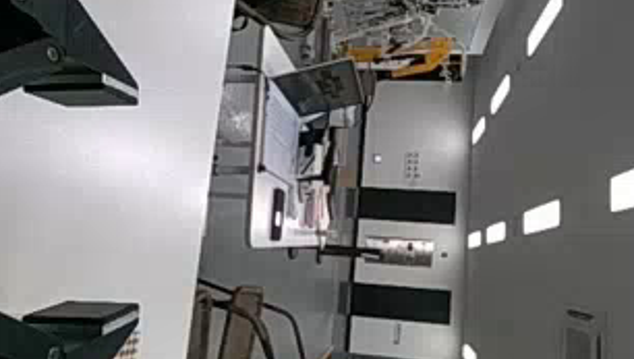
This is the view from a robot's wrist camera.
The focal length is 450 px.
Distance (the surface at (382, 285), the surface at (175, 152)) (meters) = 9.93
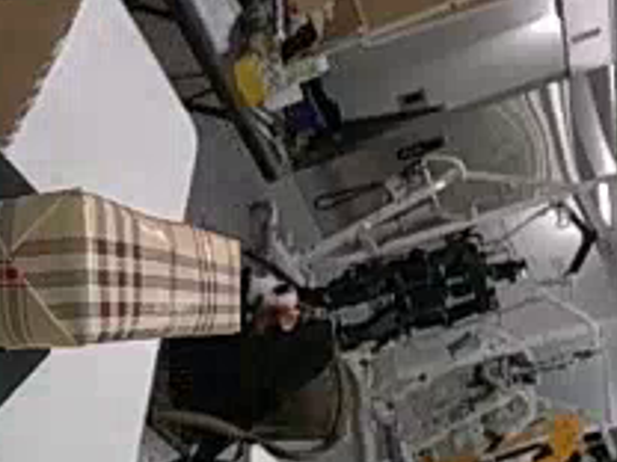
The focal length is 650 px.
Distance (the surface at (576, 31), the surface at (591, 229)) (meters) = 1.76
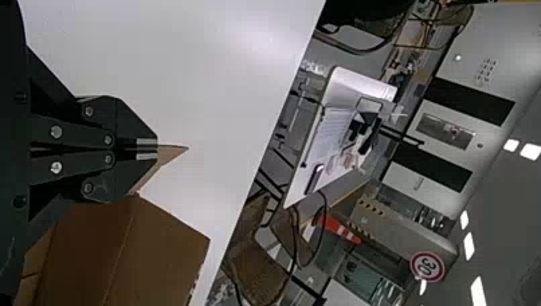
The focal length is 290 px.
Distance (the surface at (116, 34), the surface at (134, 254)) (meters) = 0.20
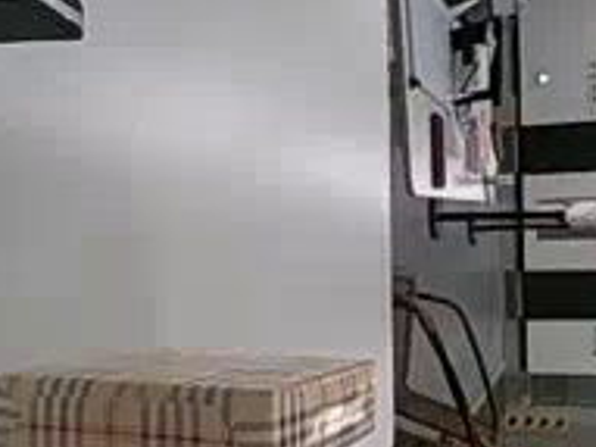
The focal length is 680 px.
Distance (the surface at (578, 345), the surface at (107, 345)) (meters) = 10.42
